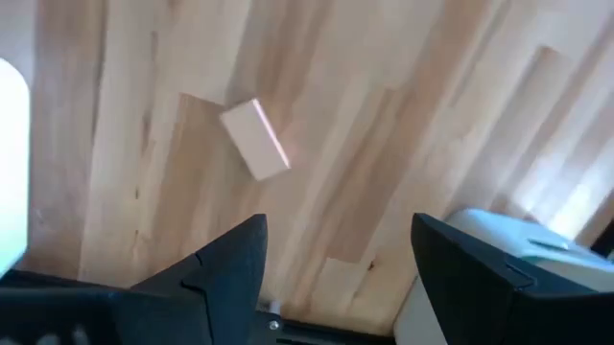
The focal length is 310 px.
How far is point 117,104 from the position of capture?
23.7 centimetres

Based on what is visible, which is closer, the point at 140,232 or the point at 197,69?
the point at 197,69

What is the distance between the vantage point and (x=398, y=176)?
0.286 m

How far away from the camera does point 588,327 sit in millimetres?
45

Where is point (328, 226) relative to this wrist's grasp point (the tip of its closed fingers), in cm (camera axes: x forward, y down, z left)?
(19.0, 3.2, -0.5)

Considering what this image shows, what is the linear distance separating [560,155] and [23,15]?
1.473 ft

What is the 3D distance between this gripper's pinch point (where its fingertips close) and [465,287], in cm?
4.4

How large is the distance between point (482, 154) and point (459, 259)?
0.244m

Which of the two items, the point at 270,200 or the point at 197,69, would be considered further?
the point at 270,200

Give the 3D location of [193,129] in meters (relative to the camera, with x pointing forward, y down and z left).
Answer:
(0.251, -0.035, 0.096)

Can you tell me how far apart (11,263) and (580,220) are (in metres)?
0.537

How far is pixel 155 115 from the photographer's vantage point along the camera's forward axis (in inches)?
9.59

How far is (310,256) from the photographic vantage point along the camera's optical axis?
311 mm

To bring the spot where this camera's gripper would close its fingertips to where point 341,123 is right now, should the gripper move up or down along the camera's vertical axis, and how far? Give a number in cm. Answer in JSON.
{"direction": "up", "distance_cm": 6.1}

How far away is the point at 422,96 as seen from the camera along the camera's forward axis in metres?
0.259

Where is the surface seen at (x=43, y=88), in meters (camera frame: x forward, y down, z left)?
(0.227, -0.063, 0.198)

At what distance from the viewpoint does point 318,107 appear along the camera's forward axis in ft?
0.834

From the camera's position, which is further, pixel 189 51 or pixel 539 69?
pixel 539 69

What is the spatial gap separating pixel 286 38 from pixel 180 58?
8.0cm

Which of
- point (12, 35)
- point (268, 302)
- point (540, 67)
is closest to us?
point (12, 35)

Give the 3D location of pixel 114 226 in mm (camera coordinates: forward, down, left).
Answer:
(277, 48, 177)

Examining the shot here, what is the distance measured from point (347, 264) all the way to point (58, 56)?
298mm

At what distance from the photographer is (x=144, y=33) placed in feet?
0.723

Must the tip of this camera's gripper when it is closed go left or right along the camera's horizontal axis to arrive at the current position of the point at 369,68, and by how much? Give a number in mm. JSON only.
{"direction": "right", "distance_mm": 35}

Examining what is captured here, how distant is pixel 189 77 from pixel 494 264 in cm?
23.3

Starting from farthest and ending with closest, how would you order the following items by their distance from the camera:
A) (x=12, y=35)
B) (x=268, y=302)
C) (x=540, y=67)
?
(x=268, y=302) → (x=540, y=67) → (x=12, y=35)

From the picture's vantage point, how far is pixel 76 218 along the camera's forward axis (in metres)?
0.270
